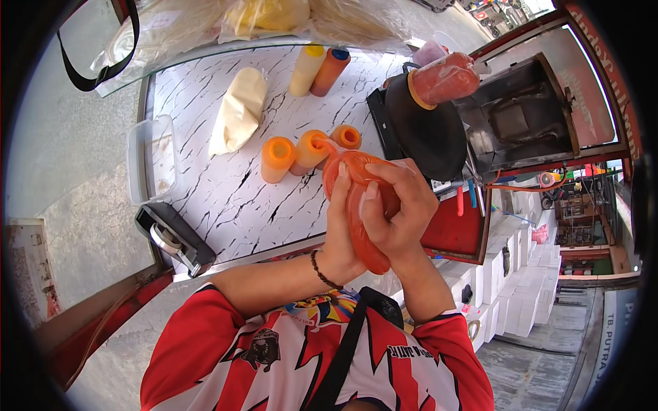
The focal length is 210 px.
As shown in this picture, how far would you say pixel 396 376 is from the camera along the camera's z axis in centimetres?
18.0

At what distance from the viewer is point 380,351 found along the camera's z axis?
0.731 feet

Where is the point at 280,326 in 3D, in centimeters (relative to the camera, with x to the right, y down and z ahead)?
(-6.1, 15.5, 24.1)

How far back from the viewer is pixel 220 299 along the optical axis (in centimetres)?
25.9

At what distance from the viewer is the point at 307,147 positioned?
0.36 m

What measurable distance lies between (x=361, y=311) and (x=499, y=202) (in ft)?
14.08

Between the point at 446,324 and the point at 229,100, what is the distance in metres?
0.66

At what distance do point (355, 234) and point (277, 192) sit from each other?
330 mm

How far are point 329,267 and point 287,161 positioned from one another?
19.1cm

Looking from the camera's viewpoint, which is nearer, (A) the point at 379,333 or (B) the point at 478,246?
(A) the point at 379,333

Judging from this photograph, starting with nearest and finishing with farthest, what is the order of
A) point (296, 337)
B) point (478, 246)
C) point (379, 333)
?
point (296, 337), point (379, 333), point (478, 246)

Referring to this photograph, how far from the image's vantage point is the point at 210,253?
0.43 metres

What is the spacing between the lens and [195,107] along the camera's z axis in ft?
1.44

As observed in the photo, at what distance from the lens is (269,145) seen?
13.03 inches

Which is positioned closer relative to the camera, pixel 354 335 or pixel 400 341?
pixel 400 341

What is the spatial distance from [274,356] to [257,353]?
0.02 m

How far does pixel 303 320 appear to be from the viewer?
1.021 ft

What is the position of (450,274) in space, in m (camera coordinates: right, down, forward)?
(1.341, 0.715, 1.919)

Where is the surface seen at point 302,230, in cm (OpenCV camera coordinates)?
(-6.1, 5.6, 52.4)

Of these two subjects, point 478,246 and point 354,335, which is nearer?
point 354,335

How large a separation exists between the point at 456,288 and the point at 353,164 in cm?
214.2

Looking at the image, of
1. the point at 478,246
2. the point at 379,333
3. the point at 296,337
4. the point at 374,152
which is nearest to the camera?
the point at 296,337

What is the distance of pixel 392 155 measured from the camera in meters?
0.58
